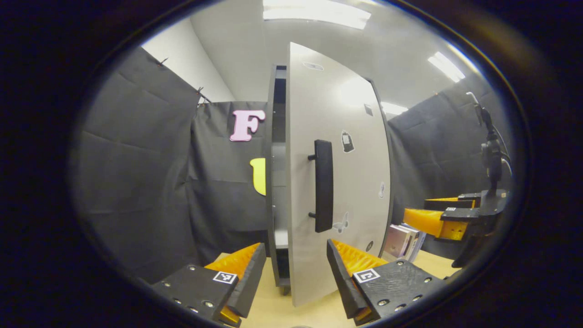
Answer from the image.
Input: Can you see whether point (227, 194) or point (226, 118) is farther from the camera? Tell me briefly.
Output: Farther: point (226, 118)
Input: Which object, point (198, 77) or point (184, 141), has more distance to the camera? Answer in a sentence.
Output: The more distant is point (198, 77).
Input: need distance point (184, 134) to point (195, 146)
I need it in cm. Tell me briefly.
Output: 21.3 cm
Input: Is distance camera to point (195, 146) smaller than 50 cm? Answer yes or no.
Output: no
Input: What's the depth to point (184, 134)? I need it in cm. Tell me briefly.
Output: 109.1 cm.
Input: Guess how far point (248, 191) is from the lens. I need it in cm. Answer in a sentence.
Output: I'd estimate 106.3 cm.
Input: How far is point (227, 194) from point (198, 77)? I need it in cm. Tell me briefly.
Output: Close to 207.1 cm.
